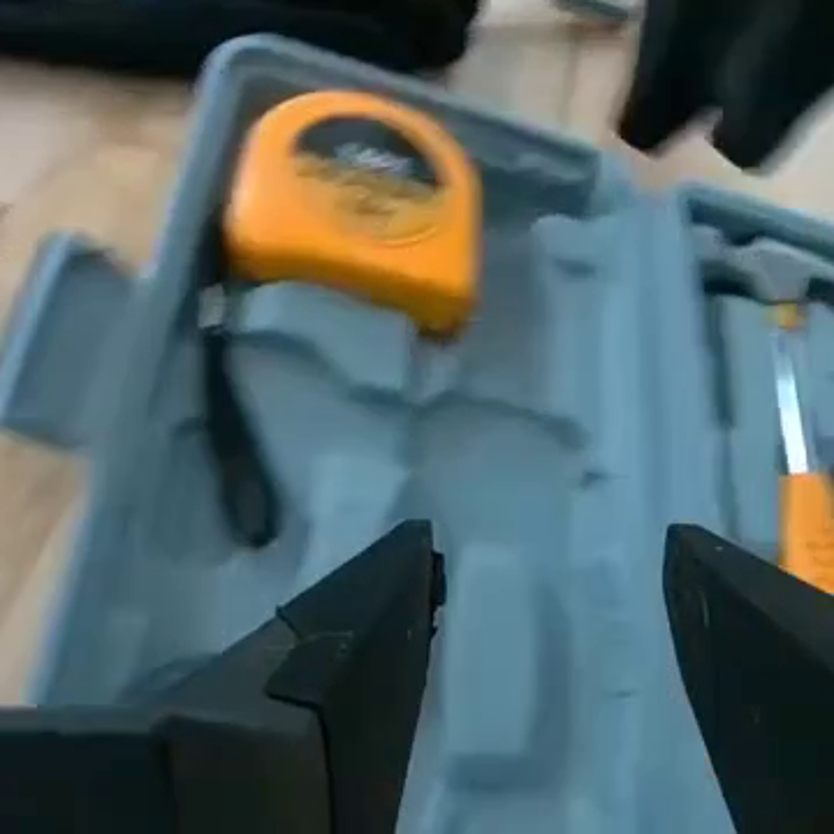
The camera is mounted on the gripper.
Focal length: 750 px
Before I do anything, I need to know how wide the orange tape measure is. Answer: 6.3 centimetres.
What is the Euclidean distance between the hammer at x=786, y=276 and the orange tape measure at x=348, y=207? Answer: 14.5 centimetres.
Of the hammer and the orange tape measure, which is a longer way from the camera? Answer: The hammer.
